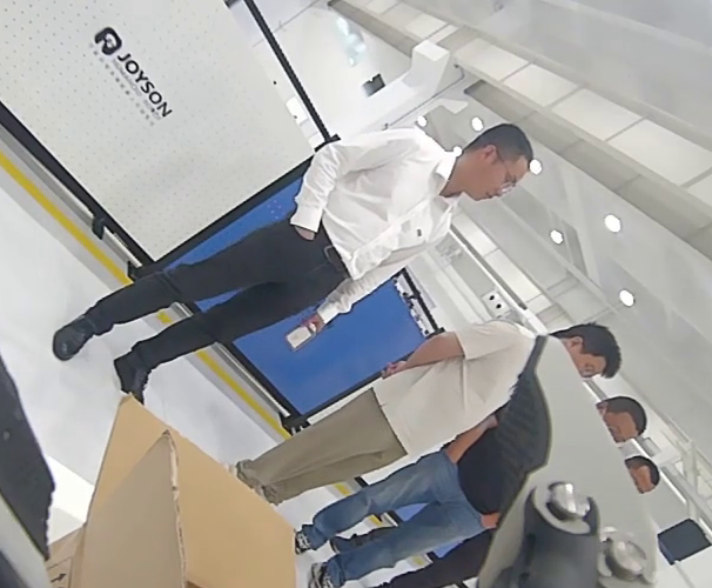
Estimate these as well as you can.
How far apart are the spot at pixel 116,94 and the box at pixel 199,518 in real space, point to point? Spell it out. Two hundred twenty-one centimetres
Which sits in front relative to the camera, the spot at pixel 210,244 or the box at pixel 199,518? The box at pixel 199,518
What's the depth of the spot at pixel 127,67 in this frame? Spell it out. Two hundred twenty centimetres
Where along the depth axis is the spot at pixel 73,394, counting from the camera? Spell it out. One hundred seventy centimetres
Less than 130 centimetres between the lens and the spot at pixel 106,414? Return a boolean. False
What depth would a depth sensor at the camera report for the spot at pixel 159,102? Spell it out. Two hundred thirty-one centimetres
